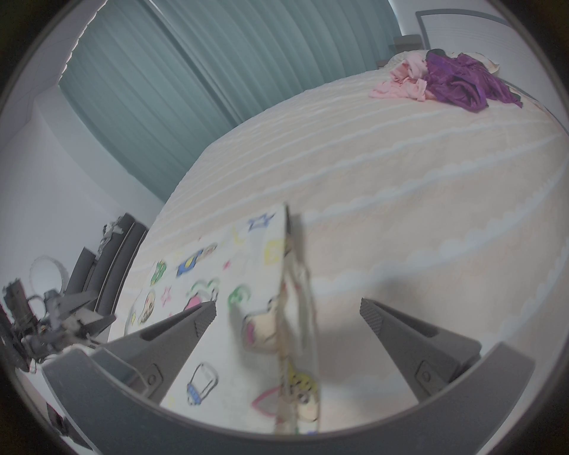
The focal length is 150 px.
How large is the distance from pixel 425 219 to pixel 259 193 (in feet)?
0.71

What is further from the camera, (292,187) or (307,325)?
(292,187)

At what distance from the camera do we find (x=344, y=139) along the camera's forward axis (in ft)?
0.75

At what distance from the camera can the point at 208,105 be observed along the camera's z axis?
1.07 metres

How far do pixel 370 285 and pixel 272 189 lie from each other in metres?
0.19

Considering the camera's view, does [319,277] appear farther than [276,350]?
Yes

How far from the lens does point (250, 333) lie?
86 mm

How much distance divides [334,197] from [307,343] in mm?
142

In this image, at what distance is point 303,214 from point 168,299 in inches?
7.03

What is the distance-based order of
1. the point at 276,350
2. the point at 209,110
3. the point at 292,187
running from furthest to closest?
1. the point at 209,110
2. the point at 292,187
3. the point at 276,350

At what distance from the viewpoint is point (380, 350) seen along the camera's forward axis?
7.2 centimetres

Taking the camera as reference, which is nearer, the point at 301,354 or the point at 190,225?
the point at 301,354

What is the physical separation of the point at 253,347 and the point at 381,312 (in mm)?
78

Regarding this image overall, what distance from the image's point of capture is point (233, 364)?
0.07m

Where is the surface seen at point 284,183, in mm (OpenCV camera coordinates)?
(0, -67, 227)

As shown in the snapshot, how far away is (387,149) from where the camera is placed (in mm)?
170

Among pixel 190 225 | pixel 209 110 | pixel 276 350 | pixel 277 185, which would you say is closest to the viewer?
pixel 276 350

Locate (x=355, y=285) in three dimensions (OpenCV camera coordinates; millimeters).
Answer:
(54, 43, 105)

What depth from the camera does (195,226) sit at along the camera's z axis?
0.951ft

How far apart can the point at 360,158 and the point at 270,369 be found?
0.784 ft

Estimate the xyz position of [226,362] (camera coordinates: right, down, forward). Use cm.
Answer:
(-3.7, 8.7, 7.6)

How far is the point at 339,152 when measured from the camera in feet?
0.69

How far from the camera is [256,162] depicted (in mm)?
328
